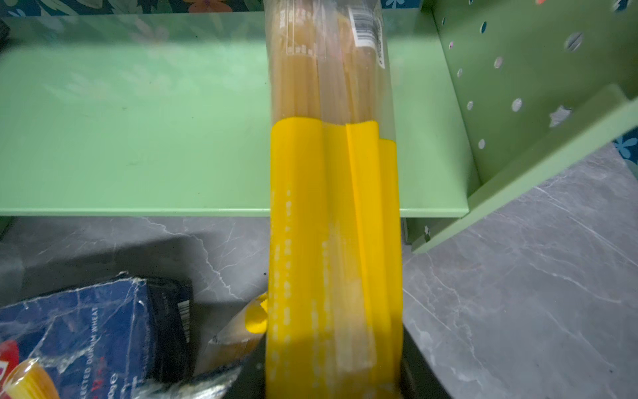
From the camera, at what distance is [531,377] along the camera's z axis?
0.198 m

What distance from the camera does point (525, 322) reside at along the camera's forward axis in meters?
0.216

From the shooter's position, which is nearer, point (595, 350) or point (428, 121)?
point (428, 121)

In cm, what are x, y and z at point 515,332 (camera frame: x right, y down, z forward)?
(17.4, 12.5, 21.3)

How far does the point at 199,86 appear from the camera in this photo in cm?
17.6

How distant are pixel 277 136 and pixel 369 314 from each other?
0.071m

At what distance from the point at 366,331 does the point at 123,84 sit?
0.241m

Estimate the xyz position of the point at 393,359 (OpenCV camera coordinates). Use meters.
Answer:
(0.019, 0.050, 0.071)

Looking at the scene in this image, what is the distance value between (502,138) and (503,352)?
7.85 inches

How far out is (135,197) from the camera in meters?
0.139

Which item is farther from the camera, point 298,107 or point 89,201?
point 89,201

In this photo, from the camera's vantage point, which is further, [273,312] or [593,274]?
[593,274]

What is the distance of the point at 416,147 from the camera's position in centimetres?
14.8

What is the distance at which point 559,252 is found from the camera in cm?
24.1

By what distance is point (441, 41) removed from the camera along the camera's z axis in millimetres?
189

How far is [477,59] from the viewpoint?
5.51 inches

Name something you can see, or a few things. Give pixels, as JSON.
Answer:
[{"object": "clear bag", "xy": [331, 224]}]

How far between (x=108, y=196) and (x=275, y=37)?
13.8cm
